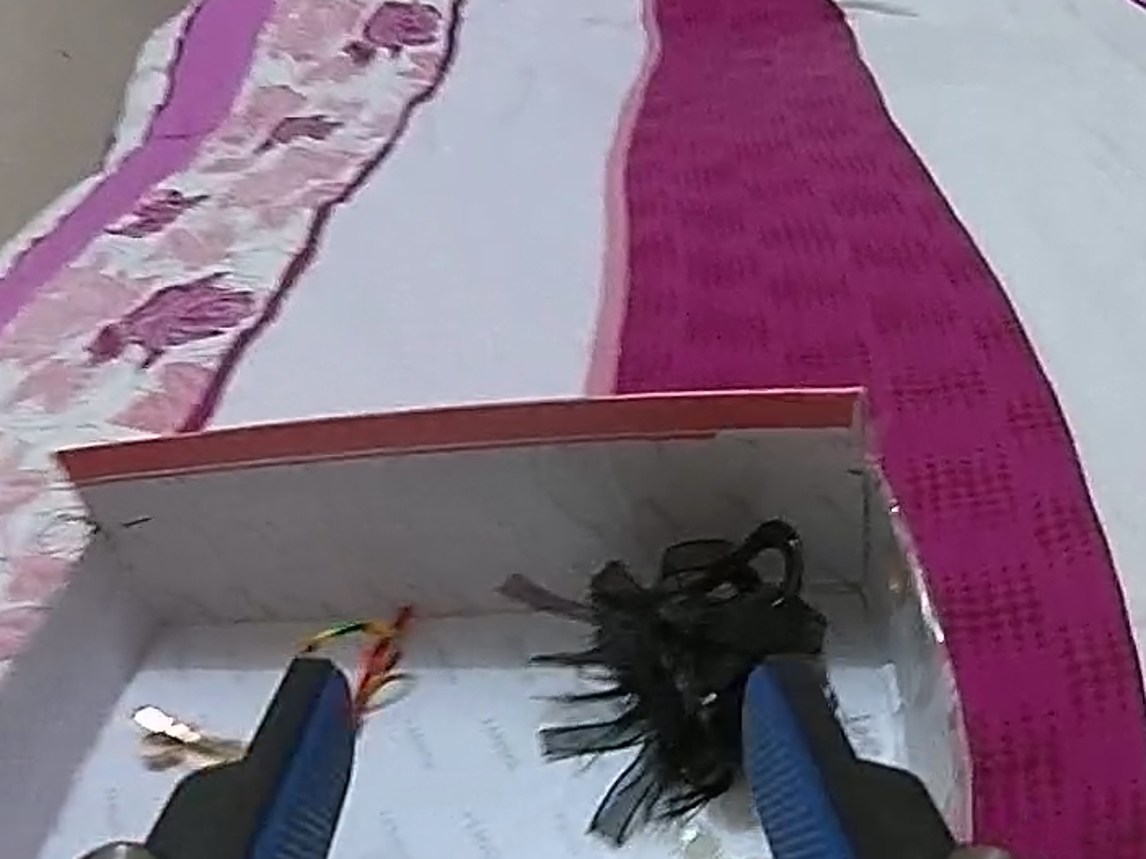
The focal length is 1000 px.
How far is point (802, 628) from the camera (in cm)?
24.9
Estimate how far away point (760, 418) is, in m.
0.26
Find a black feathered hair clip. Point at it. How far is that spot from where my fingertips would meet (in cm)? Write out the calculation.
Where the fingertips would meet: pixel (549, 702), depth ≈ 12.9 cm
Black feathered hair clip: pixel (680, 646), depth ≈ 25.7 cm
Ahead = object depth − fingertip depth = 25.7 − 12.9 = 12.8 cm
Right of the fingertips ≈ 3.6 cm
Down from the fingertips ≈ 2.1 cm
Straight-line distance = √(ahead² + right² + down²) = √(12.8² + 3.6² + 2.1²) = 13.5 cm
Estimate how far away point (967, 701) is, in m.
0.26
